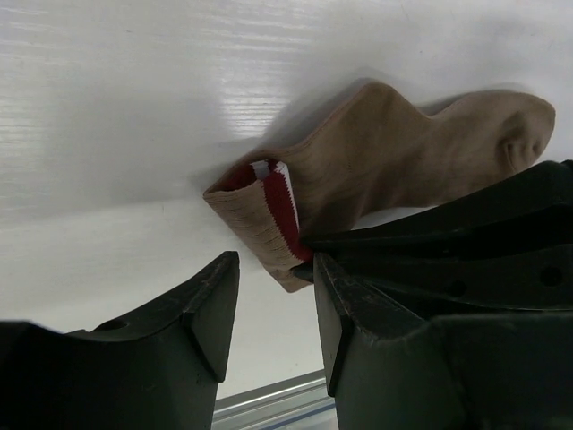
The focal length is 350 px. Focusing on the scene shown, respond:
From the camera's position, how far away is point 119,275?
0.182 m

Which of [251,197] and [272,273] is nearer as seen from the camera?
[251,197]

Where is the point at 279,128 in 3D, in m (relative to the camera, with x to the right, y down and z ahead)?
(-0.004, -0.044, 0.170)

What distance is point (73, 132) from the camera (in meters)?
0.136

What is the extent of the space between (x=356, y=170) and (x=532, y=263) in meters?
0.097

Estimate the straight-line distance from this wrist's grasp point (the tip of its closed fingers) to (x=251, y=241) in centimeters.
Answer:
2.8

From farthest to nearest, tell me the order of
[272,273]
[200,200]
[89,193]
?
[272,273]
[200,200]
[89,193]

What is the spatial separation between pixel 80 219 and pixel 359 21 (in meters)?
0.153

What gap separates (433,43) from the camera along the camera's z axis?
0.176m

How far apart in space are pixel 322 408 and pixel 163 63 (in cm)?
36.6

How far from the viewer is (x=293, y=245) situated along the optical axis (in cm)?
17.3

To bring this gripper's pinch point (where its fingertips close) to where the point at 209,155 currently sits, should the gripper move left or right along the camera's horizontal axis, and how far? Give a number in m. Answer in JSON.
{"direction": "left", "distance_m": 0.032}

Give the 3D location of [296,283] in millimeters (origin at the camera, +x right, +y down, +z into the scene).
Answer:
(5, 38, 208)

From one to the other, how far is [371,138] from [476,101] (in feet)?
0.235

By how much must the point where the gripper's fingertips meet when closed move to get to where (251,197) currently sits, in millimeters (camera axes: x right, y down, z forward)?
(-11, -26, 7)

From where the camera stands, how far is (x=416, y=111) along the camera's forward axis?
18.5cm

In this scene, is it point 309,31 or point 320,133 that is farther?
point 320,133

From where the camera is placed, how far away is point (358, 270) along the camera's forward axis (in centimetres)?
16.8

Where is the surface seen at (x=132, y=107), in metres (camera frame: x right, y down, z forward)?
(-0.063, -0.045, 0.140)

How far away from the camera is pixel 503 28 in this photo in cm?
18.7

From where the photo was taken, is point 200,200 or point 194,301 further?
point 200,200

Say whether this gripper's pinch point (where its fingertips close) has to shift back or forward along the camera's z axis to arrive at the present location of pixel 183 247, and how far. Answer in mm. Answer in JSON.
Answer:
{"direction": "forward", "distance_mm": 38}

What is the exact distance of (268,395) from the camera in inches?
12.35

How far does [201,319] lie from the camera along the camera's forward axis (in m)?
0.087

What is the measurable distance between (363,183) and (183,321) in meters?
0.150

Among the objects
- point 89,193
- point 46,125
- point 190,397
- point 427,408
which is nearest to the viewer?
point 427,408

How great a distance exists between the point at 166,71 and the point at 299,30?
0.058 meters
